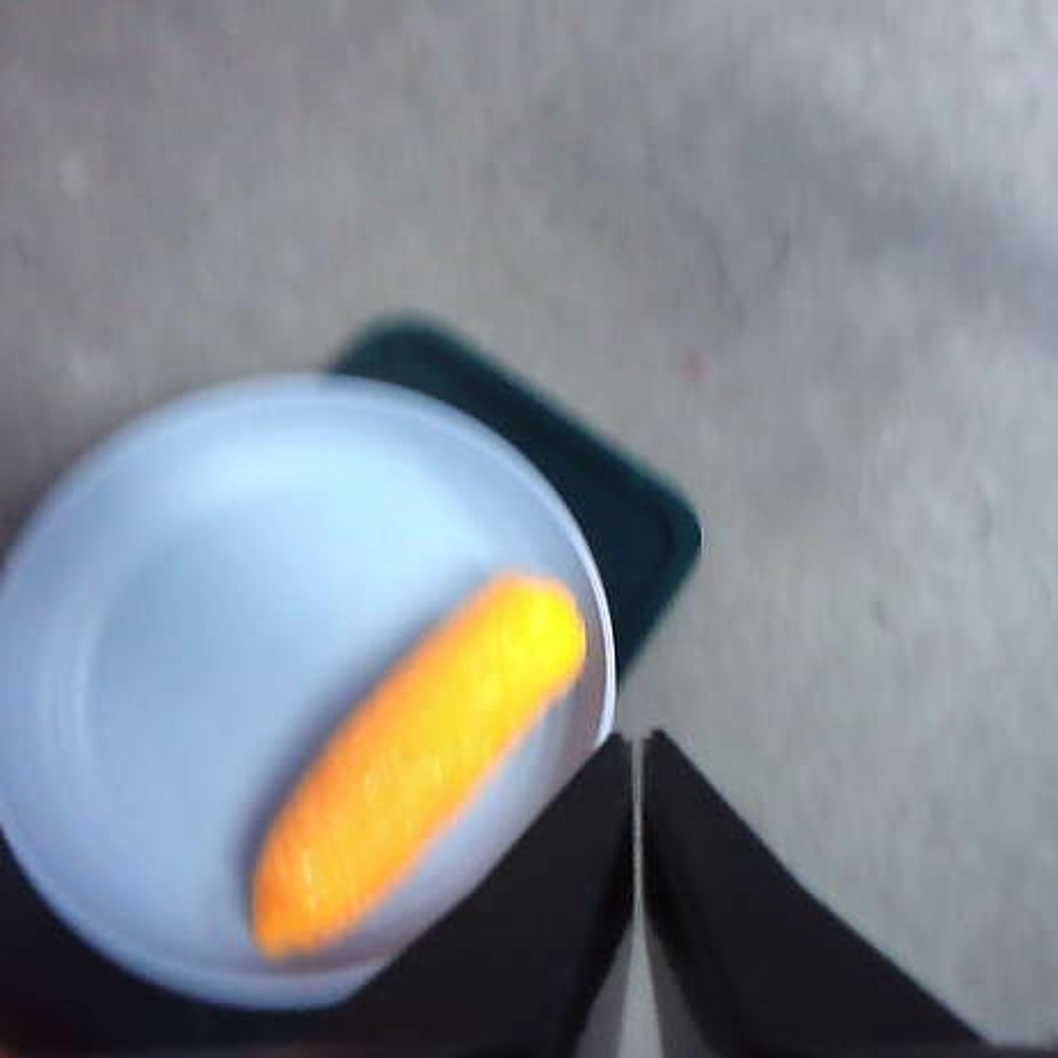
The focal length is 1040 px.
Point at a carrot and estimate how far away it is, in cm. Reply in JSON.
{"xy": [442, 720], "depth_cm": 33.6}
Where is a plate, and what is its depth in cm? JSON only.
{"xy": [213, 588], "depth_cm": 38.0}
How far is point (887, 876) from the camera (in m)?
0.396
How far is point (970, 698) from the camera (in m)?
0.436
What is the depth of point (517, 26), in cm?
54.6
